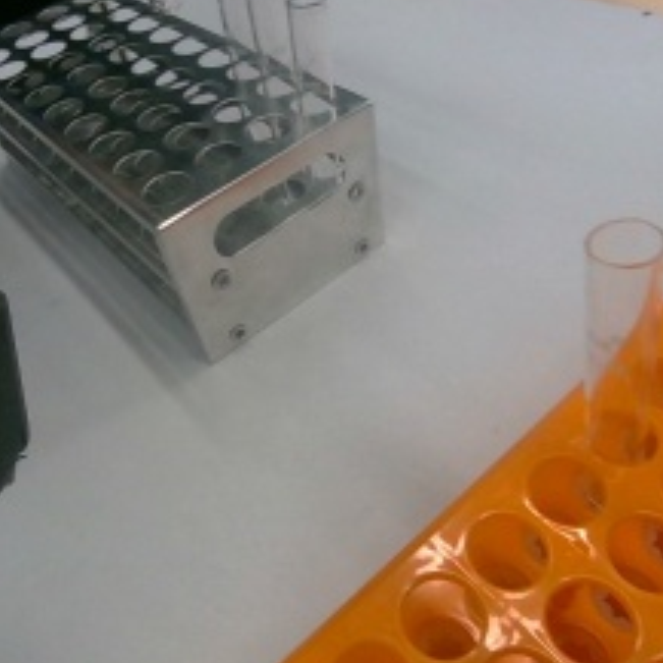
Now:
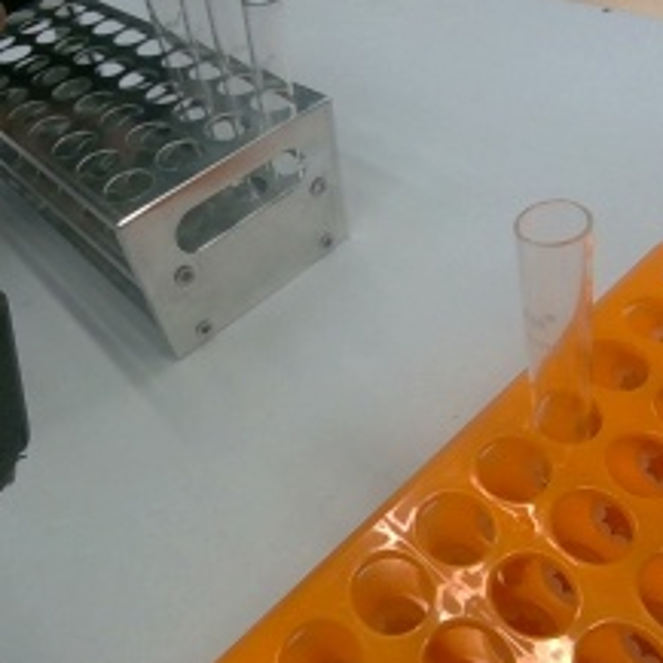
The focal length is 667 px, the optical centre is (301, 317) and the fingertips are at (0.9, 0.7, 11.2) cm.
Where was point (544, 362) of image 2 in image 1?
[601, 381]
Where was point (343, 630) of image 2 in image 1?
[393, 654]
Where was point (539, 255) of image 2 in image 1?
[610, 276]
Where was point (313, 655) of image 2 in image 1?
out of view
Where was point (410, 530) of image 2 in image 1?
[462, 551]
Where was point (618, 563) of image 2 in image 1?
out of view
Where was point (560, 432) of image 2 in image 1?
[613, 453]
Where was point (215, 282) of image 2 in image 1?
[251, 286]
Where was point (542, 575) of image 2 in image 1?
[592, 600]
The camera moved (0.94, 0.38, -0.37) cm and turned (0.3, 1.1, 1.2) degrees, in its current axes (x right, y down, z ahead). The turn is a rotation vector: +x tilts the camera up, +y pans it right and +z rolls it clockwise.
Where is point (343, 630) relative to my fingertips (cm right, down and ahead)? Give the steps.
In image 1: (393, 654)
Lens distortion: small
Without the rotation = (393, 654) rotated by (-0.3, -1.1, -1.2) degrees = (387, 656)
Parallax in x = 387 − 343 = 44 px
Pixels from centre = 387 − 301 = 86 px
Depth = (focal length × move right − pixels from centre × move ahead) ÷ parallax = (667 × 0.94 − 86 × (-0.37)) ÷ 44 = (626.98 − (-31.82)) ÷ 44 = 658.8 ÷ 44 = 15.0 cm
Right of the camera = (x − centre x) × depth ÷ focal length = (343 − 301) × 15.0 ÷ 667 = 0.9 cm
Down from the camera = (y − centre y) × depth ÷ focal length = (630 − 317) × 15.0 ÷ 667 = 7.0 cm
Offset = (right, down, depth) − fingertips = (0.9, 7.0, 15.0) − (0.9, 0.7, 11.2) = (0.0, 6.3, 3.8) cm
Is that point where the fingertips would close? no
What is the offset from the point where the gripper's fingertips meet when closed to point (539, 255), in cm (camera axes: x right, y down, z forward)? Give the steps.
In image 1: (610, 276)
Lens distortion: small
Without the rotation = (610, 276) rotated by (-0.3, -1.1, -1.2) degrees = (594, 274)
Parallax in x = 594 − 539 = 55 px
Pixels from centre = 594 − 301 = 293 px
Depth = (focal length × move right − pixels from centre × move ahead) ÷ parallax = (667 × 0.94 − 293 × (-0.37)) ÷ 55 = (626.98 − (-108.41)) ÷ 55 = 735.39 ÷ 55 = 13.4 cm
Right of the camera = (x − centre x) × depth ÷ focal length = (539 − 301) × 13.4 ÷ 667 = 4.8 cm
Down from the camera = (y − centre y) × depth ÷ focal length = (255 − 317) × 13.4 ÷ 667 = -1.2 cm
Offset = (right, down, depth) − fingertips = (4.8, -1.2, 13.4) − (0.9, 0.7, 11.2) = (3.9, -1.9, 2.2) cm
Is that point where the fingertips would close? no
